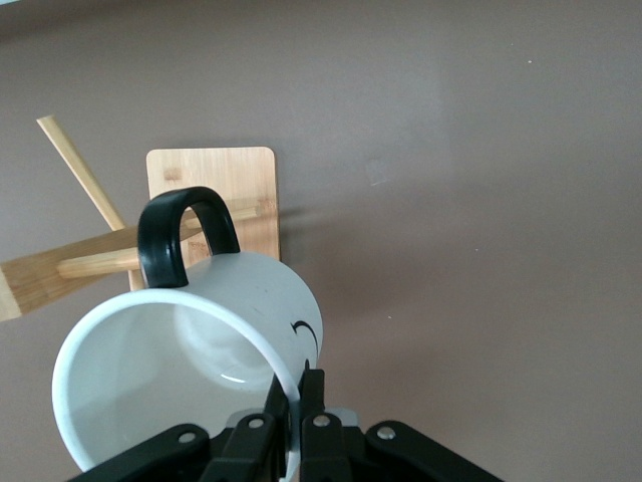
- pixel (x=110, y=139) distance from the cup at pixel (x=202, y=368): 40 cm.
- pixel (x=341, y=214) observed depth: 49 cm.
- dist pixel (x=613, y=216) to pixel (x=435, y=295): 24 cm.
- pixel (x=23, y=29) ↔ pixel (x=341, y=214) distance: 44 cm.
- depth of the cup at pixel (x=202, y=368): 21 cm.
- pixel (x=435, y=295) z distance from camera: 51 cm.
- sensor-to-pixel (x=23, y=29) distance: 46 cm.
